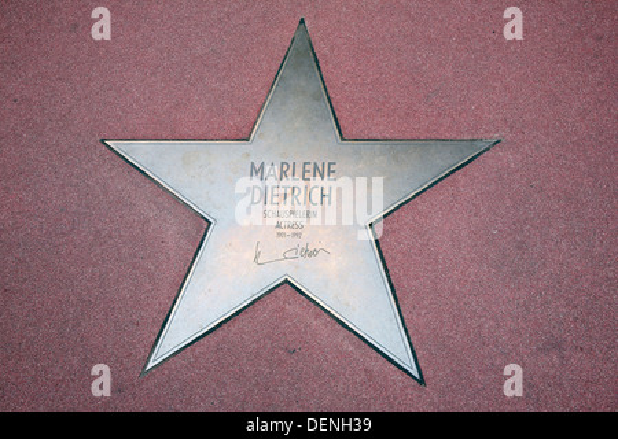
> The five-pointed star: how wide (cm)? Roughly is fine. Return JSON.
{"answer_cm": 79}
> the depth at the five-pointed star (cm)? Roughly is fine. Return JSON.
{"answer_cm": 86}
